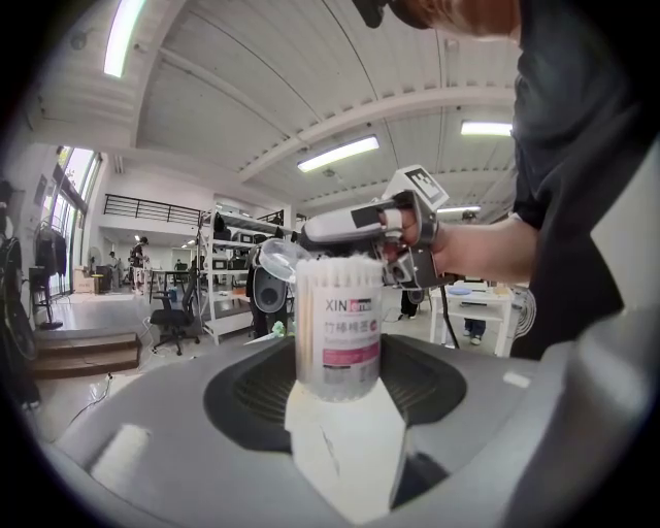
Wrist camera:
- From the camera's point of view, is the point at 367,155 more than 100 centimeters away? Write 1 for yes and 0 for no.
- 1
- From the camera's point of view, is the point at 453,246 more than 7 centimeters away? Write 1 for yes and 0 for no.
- 1
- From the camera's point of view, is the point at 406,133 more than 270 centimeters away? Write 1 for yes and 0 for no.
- 0
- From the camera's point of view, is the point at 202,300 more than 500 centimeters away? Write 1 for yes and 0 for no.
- 0
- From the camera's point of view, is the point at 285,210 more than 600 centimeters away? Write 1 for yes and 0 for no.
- 0
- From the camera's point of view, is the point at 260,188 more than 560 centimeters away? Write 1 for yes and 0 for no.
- 0
